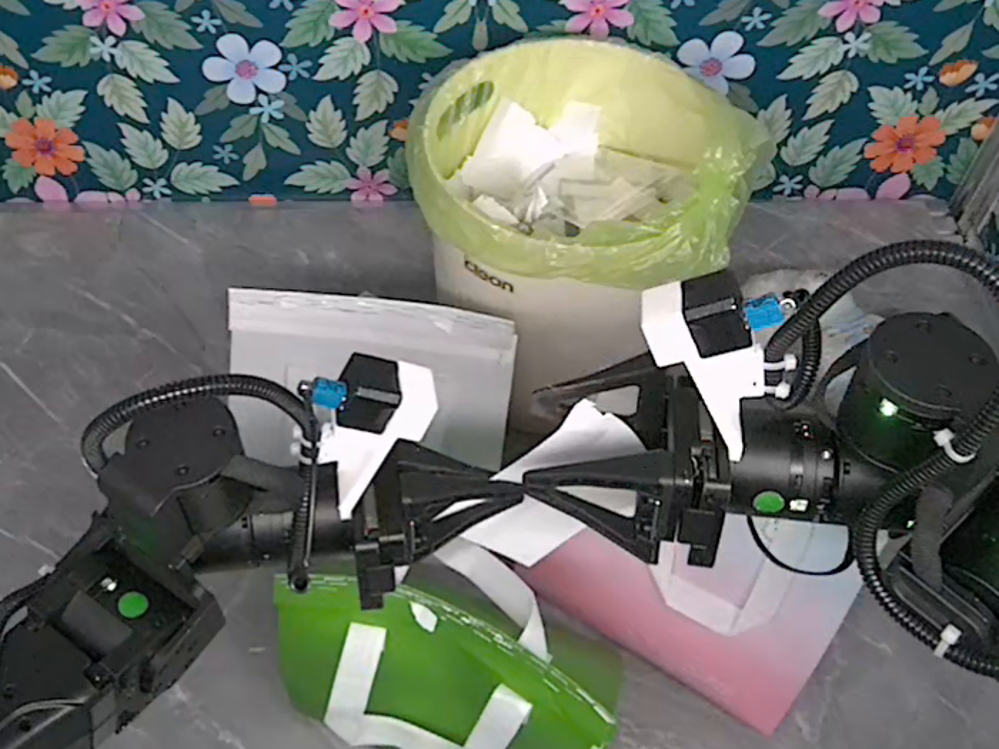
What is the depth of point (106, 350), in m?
1.101
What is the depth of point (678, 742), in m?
0.853
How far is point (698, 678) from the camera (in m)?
0.835
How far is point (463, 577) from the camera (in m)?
0.761
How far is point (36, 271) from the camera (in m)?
1.171
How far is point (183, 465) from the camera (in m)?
0.520
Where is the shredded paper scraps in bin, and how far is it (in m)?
(560, 174), 1.018 m
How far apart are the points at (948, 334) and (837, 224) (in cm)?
78.0
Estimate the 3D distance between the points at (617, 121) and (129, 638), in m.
0.669
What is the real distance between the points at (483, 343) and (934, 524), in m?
0.396
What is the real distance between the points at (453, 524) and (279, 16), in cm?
64.3
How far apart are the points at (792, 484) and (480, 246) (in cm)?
35.9
